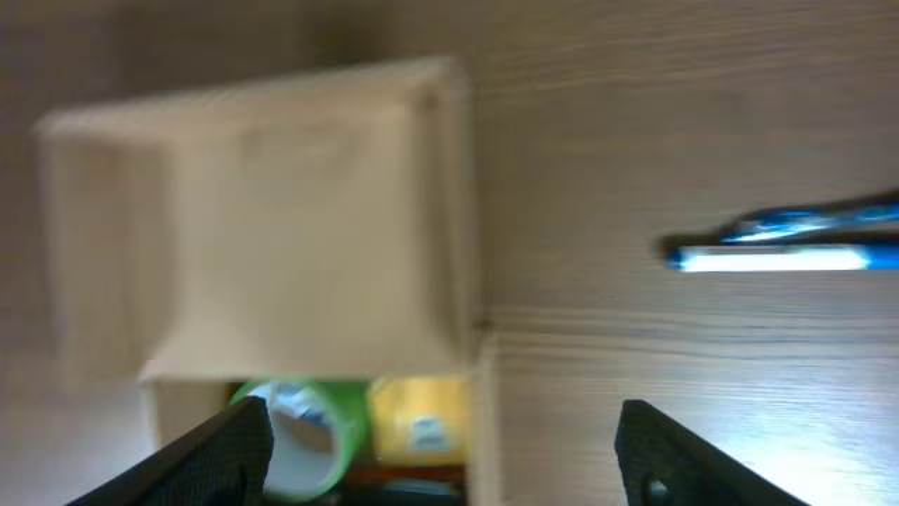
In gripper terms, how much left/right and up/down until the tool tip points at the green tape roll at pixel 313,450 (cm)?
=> left: 10.1, then down: 21.0
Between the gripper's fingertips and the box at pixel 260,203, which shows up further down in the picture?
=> the gripper's fingertips
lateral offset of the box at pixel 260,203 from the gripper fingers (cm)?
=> left: 9.6
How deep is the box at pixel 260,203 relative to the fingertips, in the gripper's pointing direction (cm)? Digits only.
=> 15.1
